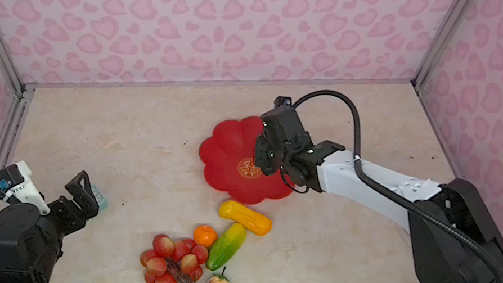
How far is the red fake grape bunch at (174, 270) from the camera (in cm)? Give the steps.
Physical size: about 11.5 cm
Edges: (146, 270), (202, 270)
Size in pixels = 202 - 146 = 56 px
Focal length: about 420 px
Distance = focal length * physical size / size in pixels = 420 * 11.5 / 56 = 86.2 cm
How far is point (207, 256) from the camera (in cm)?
86.2
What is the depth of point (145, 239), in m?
0.939
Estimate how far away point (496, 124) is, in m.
0.982
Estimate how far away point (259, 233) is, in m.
0.920
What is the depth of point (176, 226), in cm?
95.1
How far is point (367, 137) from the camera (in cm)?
111.5
